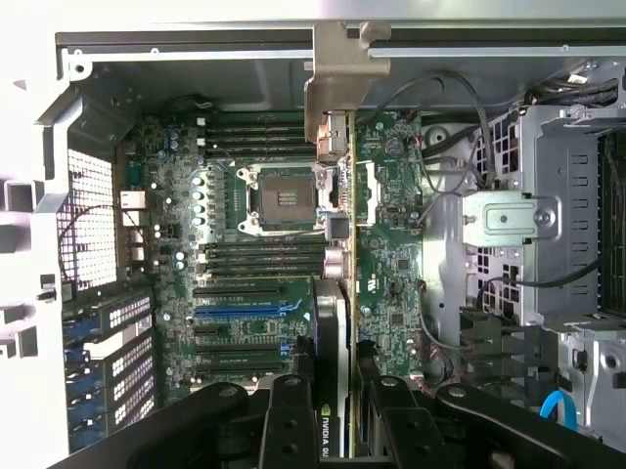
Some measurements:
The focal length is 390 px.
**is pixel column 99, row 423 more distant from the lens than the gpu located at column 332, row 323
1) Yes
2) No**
1

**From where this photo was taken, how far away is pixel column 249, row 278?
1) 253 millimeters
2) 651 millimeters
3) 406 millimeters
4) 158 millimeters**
3

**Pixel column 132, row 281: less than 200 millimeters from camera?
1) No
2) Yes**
1

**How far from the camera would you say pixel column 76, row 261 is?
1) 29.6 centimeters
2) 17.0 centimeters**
1

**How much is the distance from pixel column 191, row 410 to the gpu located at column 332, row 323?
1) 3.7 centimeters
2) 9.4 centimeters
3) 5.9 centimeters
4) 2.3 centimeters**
3

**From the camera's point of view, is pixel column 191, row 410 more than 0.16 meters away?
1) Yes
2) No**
2

